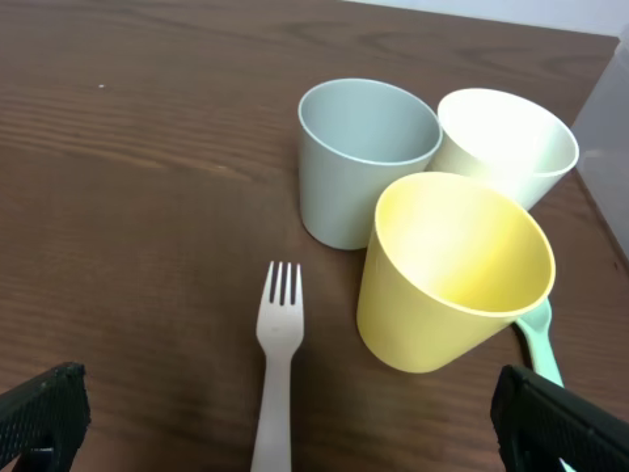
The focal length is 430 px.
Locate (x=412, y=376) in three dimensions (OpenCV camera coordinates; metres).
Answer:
(0.051, 0.075, 0.229)

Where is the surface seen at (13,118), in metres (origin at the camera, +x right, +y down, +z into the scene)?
(-0.237, -0.093, 0.317)

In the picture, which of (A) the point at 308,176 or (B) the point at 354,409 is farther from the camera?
(A) the point at 308,176

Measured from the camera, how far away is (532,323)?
0.252 metres

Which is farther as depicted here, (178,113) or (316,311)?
(178,113)

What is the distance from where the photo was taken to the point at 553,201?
1.108 feet

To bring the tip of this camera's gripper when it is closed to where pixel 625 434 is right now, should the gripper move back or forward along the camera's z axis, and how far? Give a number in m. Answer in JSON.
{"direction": "back", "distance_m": 0.027}

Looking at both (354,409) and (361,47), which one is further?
(361,47)

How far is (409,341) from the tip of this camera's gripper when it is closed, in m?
0.114

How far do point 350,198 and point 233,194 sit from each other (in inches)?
4.00

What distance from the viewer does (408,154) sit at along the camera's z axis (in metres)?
0.258

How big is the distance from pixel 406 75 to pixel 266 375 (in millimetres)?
341

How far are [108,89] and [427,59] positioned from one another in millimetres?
323

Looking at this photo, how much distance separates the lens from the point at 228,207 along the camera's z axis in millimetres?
287

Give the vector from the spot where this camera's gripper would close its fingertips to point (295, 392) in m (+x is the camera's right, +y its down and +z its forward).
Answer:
(-0.002, 0.045, 0.119)

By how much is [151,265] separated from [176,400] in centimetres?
8.4

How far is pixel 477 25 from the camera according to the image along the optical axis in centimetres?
53.4

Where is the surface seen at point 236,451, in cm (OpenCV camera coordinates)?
(-3.6, 9.9, 19.2)

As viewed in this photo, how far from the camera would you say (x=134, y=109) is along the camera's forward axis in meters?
0.343

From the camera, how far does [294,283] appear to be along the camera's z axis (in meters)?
0.254

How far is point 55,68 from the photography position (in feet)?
1.205

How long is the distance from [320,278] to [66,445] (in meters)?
0.185

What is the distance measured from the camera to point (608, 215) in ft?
1.052

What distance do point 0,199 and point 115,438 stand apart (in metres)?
0.182

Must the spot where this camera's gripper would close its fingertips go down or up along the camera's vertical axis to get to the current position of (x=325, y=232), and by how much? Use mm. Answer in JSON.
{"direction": "up", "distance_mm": 36}

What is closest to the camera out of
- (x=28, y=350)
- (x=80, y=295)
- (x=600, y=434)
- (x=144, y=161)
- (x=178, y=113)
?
(x=600, y=434)

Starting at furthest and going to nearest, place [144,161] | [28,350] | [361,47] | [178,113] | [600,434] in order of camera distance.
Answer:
[361,47] → [178,113] → [144,161] → [28,350] → [600,434]
